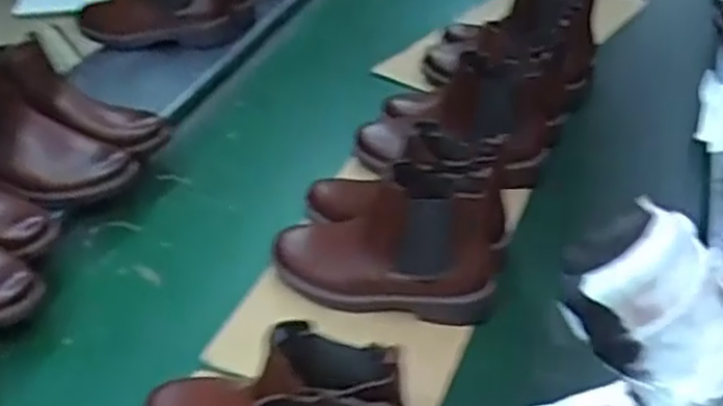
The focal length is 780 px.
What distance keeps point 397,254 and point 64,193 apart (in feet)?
1.423

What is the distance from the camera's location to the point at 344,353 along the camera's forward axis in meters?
0.621

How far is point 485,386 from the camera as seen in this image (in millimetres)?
757

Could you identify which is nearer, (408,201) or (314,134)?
(408,201)

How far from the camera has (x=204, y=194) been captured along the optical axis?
1092mm

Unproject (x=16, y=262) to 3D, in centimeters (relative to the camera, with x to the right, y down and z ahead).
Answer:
(-36.8, 6.4, 85.3)

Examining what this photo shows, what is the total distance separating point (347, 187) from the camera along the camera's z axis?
0.976 m

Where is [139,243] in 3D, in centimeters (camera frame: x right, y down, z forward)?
(-27.2, 5.1, 97.4)

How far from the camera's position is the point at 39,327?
34.49 inches

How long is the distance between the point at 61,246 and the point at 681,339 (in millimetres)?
753

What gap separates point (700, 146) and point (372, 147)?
1.472 feet

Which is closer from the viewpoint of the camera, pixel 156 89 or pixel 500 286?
pixel 500 286

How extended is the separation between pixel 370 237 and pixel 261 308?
0.149 metres

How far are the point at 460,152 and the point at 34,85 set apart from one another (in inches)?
21.60

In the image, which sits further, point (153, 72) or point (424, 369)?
point (153, 72)

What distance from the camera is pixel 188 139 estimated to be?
42.89 inches

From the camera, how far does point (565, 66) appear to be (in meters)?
1.103

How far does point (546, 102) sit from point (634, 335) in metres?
0.661

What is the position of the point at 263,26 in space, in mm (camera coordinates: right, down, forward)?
(-173, -312, 1420)

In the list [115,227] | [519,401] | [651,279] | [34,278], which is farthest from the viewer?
[115,227]

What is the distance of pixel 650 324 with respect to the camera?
0.439 meters

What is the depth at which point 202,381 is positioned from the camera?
723mm

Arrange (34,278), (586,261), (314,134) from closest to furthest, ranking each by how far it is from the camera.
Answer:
(586,261) → (34,278) → (314,134)
